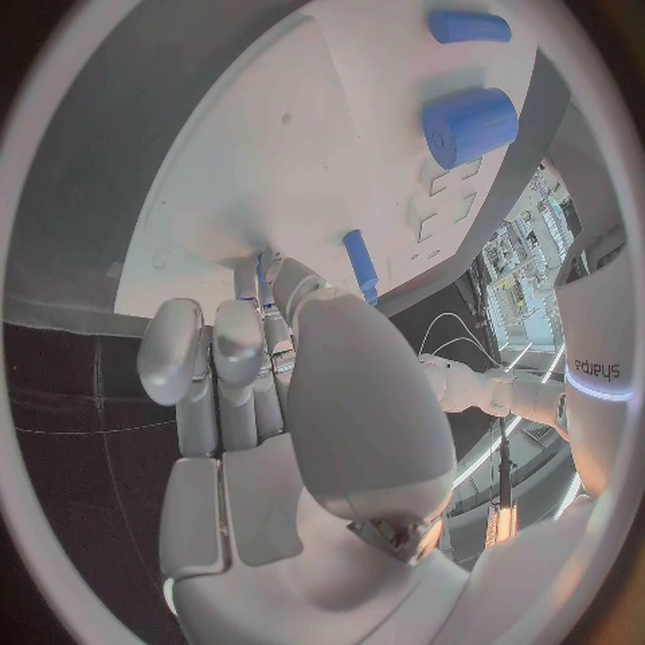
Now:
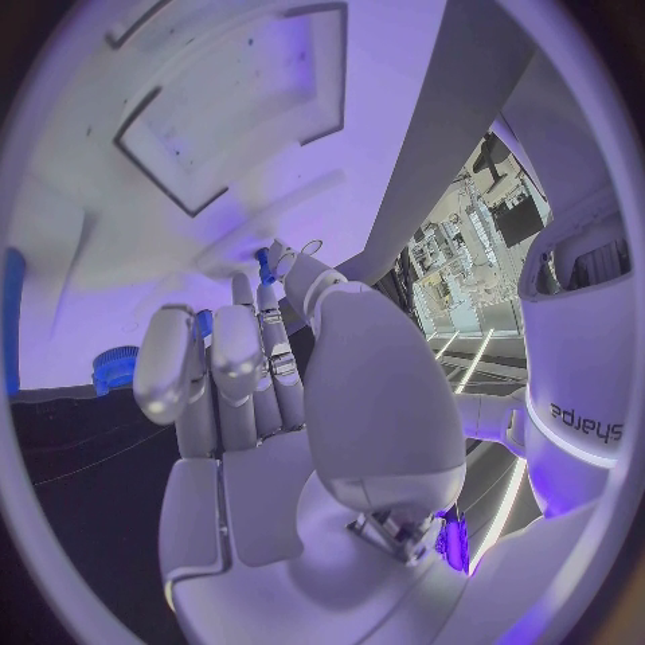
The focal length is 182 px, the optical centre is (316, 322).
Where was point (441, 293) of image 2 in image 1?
[515, 298]
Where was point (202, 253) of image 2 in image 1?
[395, 253]
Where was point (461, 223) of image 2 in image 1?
[533, 221]
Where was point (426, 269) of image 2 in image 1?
[500, 271]
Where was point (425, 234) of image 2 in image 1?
[498, 233]
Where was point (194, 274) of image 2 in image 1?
[384, 263]
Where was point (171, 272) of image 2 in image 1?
[378, 260]
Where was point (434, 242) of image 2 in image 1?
[508, 241]
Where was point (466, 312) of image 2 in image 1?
[540, 321]
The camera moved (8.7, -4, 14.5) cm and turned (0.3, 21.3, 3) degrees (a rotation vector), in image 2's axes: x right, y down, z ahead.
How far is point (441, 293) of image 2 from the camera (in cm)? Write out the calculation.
Same point in image 1: (515, 298)
Lens distortion: too large to triangulate
Depth: about 295.5 cm
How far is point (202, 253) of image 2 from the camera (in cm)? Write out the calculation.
Same point in image 1: (395, 253)
Lens distortion: too large to triangulate
Depth: about 10.1 cm
